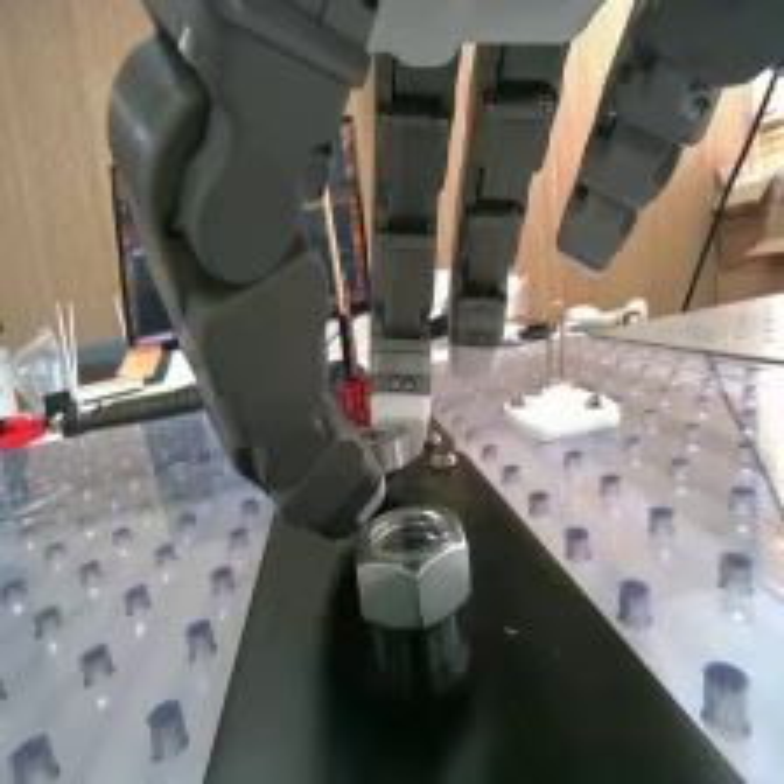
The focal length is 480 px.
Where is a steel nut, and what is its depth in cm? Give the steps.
Pixel: (414, 579)
Edges: (359, 573), (467, 562)
Apparent span = √((467 − 359)² + (573 − 562)²) = 109 px
Actual span ≈ 1.8 cm
Distance from the camera = focal length × actual span ÷ apparent span = 480 × 1.8 ÷ 109 = 7.9 cm
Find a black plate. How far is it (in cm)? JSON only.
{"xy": [544, 673], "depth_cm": 7.8}
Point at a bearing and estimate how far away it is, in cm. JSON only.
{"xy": [397, 446], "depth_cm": 14.5}
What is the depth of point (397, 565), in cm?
7.5
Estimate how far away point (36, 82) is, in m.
2.404
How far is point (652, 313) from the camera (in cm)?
286.2
